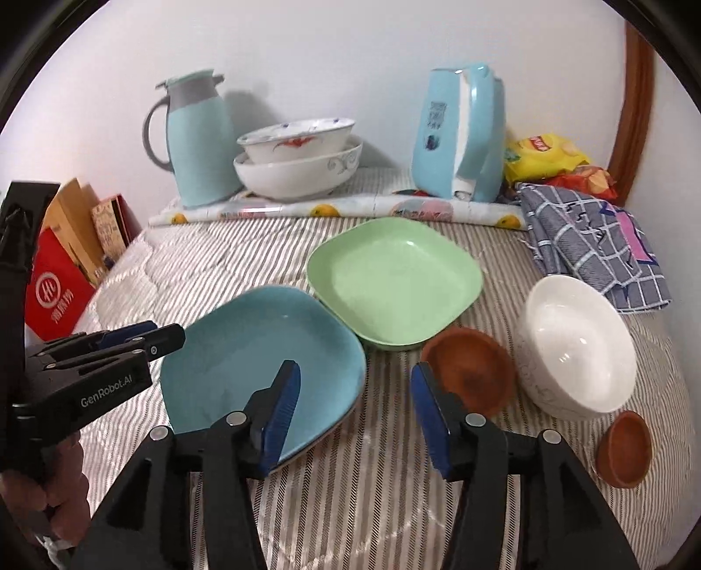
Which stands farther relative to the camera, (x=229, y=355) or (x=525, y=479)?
(x=229, y=355)

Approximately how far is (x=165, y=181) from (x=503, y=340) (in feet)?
2.424

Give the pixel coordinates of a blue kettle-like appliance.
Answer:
(461,137)

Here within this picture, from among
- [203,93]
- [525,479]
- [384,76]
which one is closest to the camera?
[525,479]

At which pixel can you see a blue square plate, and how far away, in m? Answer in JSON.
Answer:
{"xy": [259, 351], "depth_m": 0.213}

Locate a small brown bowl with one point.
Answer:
(625, 450)

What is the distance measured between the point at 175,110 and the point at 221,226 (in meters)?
0.224

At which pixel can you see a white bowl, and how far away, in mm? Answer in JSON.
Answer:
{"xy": [579, 347], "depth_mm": 181}

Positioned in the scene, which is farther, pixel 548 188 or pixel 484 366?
pixel 548 188

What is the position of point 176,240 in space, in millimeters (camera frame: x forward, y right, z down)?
(345, -279, -90)

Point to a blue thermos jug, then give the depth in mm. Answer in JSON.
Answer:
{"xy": [198, 137], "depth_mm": 315}

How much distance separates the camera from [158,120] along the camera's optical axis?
0.377 m

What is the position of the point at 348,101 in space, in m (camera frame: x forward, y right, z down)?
(0.387, -0.015, -0.350)

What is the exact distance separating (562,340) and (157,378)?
1.231ft

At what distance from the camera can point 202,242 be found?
332 mm

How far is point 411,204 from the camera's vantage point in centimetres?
32.2

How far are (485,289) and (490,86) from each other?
234 millimetres

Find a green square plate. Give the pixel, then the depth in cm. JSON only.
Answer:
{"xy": [395, 281], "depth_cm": 26.9}

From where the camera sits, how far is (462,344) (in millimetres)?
193

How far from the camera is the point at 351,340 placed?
0.186 metres

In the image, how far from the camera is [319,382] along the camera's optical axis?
0.188 m

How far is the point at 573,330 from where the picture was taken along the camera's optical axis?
0.606 ft

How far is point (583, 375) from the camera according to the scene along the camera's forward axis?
0.180m
